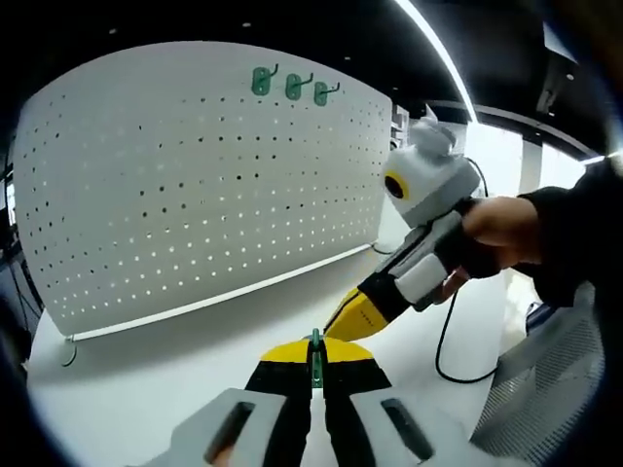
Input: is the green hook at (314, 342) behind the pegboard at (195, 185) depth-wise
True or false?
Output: False.
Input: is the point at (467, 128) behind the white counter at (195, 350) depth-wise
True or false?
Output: True.
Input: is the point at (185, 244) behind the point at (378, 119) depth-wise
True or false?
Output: False.
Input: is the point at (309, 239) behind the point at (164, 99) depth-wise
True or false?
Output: True.
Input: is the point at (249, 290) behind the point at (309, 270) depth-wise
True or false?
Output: False.
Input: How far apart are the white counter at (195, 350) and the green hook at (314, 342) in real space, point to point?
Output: approx 0.18 metres
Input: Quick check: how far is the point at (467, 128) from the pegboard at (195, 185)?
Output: The distance is about 5.79 metres.
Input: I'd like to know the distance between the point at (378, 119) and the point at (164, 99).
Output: Just about 0.39 metres.
